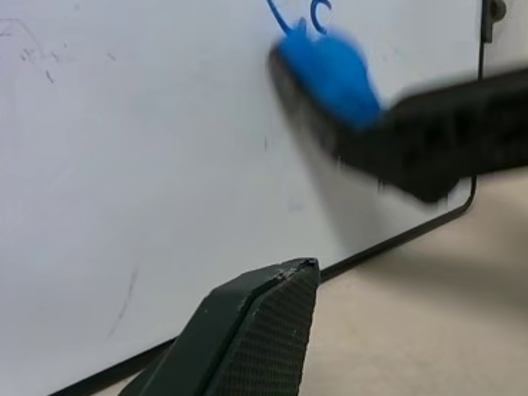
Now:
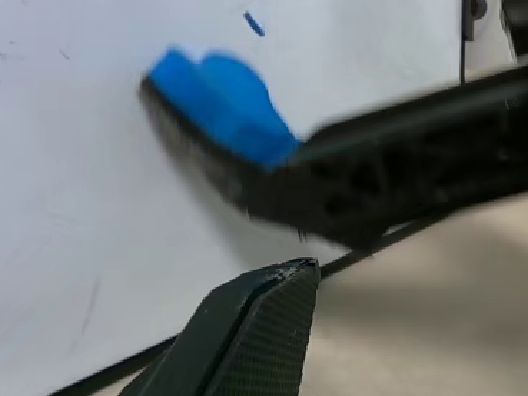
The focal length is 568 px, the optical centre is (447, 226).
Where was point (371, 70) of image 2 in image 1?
[395, 68]
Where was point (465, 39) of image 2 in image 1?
[484, 40]
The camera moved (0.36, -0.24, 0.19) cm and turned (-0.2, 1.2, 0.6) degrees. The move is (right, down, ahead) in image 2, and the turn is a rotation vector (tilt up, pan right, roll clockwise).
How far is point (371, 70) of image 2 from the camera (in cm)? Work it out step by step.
Match in image 1: (395, 68)
Lens distortion: small
Corrected for the turn = (395, 68) rotated by (0.2, -1.2, -0.6) degrees = (381, 66)
Parallax in x = 381 − 371 = 10 px
Pixels from centre = 381 − 447 = -66 px
Depth = (focal length × move right − pixels from centre × move ahead) / parallax = (568 × 0.36 − (-66) × 0.19) / 10 = (204.48 − (-12.54)) / 10 = 217.02 / 10 = 21.7 cm
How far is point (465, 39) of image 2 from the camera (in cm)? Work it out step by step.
Match in image 1: (484, 40)
Lens distortion: small
Corrected for the turn = (484, 40) rotated by (0.2, -1.2, -0.6) degrees = (470, 38)
Parallax in x = 470 − 465 = 5 px, too small to triangulate
Depth by eye ≈ 27.6 cm
